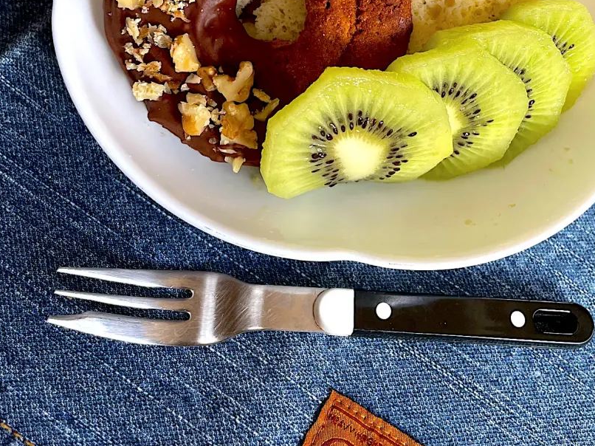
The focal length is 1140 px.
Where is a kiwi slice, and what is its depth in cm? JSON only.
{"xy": [354, 133], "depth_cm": 29.7}
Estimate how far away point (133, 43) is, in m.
0.304
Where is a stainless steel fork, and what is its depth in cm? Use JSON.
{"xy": [315, 312], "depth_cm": 31.7}
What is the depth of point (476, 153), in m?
0.316
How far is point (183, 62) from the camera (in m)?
0.300
